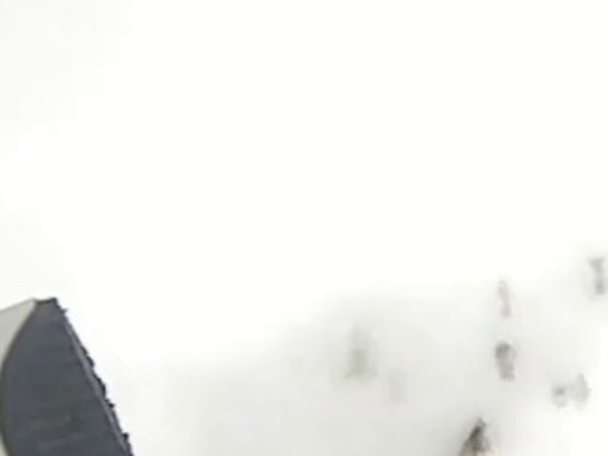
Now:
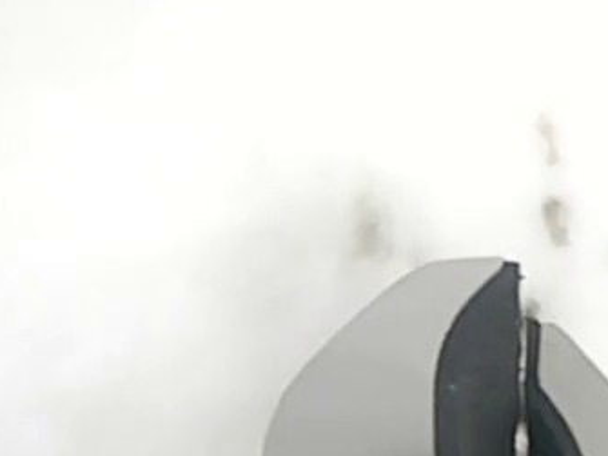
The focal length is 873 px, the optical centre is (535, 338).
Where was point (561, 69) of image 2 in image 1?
[517, 246]
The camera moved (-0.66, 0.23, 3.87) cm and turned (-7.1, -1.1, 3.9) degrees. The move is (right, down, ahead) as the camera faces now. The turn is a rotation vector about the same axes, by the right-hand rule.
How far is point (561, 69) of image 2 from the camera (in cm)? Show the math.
Match in image 1: (517, 246)
Lens distortion: small
Corrected for the turn = (517, 246) rotated by (7.1, 1.1, -3.9) degrees = (523, 136)
Parallax in y = 136 - 69 = 67 px
Pixels from centre = 136 - 338 = -202 px
Depth = (focal length · move down - pixels from centre · move ahead) / parallax = (873 · 0.23 - (-202) · 3.87) / 67 = (200.79 - (-781.74)) / 67 = 982.53 / 67 = 14.7 cm
